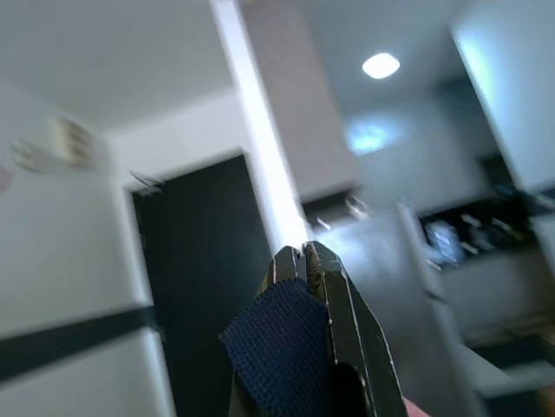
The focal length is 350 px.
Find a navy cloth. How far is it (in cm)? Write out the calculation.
Pixel: (276, 340)
Opposite edges: (226, 348), (326, 347)
Apparent span = sqrt((326 - 226)**2 + (348 - 347)**2) = 100 px
Actual span ~ 1.9 cm
Depth = focal length * actual span / apparent span = 350 * 1.9 / 100 = 6.7 cm
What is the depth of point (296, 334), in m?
0.068
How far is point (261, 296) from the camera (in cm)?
7.4
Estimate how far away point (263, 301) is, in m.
0.074
